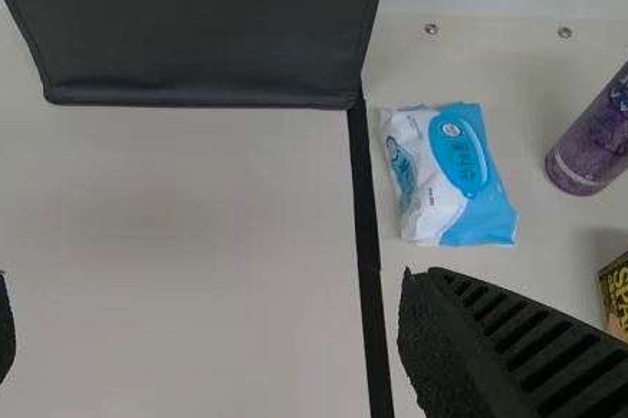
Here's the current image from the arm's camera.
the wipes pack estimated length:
11.6 cm
